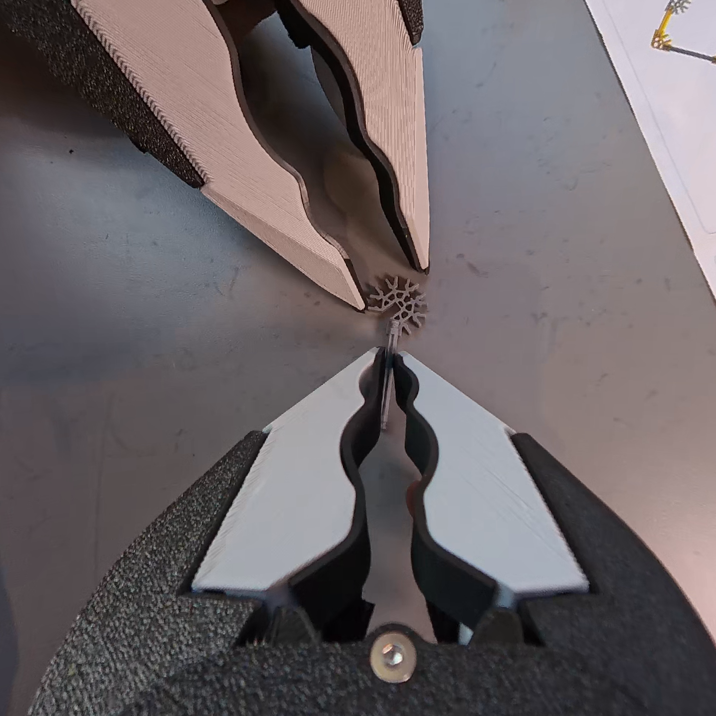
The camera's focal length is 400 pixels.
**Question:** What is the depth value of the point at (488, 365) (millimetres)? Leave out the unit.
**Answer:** 151

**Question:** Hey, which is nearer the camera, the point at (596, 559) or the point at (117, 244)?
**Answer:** point at (596, 559)

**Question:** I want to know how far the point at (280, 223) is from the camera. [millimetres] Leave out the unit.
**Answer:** 130

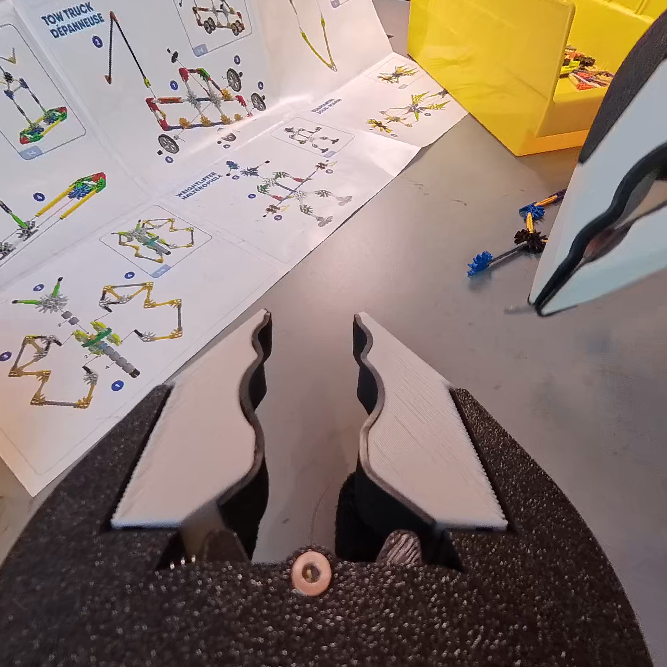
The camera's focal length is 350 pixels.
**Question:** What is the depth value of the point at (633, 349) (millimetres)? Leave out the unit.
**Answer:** 211

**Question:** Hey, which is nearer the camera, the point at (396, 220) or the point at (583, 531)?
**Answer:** point at (583, 531)

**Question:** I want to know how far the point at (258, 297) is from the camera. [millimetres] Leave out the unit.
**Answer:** 232

